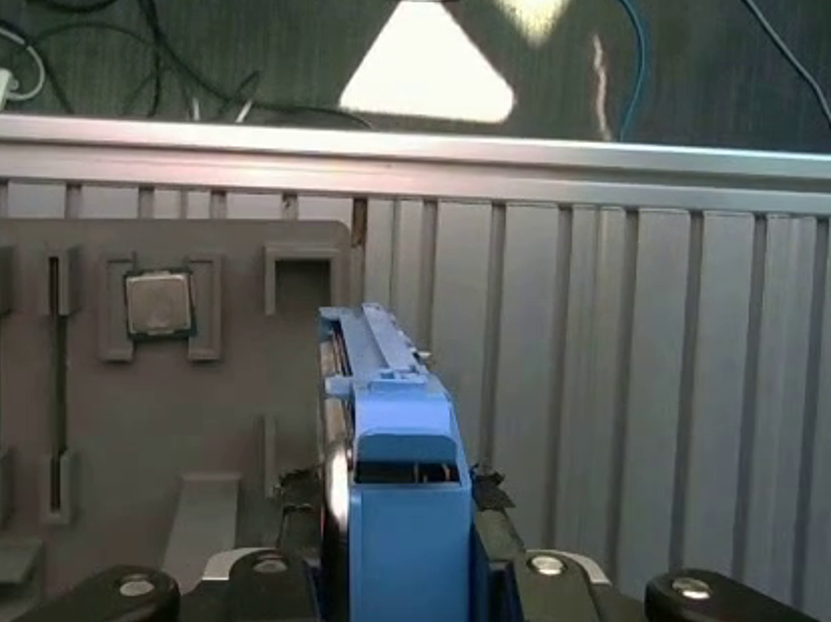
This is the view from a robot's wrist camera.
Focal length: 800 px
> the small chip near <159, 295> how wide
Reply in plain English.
Side to side, the width of the small chip near <159, 295> is about 34 mm.
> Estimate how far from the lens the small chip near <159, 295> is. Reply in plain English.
Relative to the camera, the small chip near <159, 295> sits at a depth of 421 mm.
